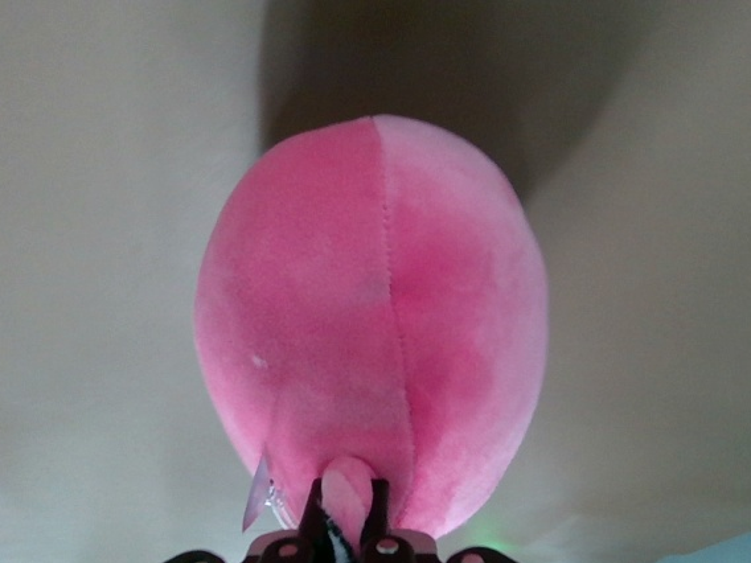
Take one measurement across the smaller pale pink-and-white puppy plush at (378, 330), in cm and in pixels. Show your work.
Actual size ≈ 12.9 cm
Edges: (199, 357), (546, 306)
Size in the image = √((546 - 199)² + (357 - 306)²) = 351 px
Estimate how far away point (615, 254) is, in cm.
31.8
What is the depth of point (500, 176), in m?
0.21
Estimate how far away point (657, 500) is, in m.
0.69
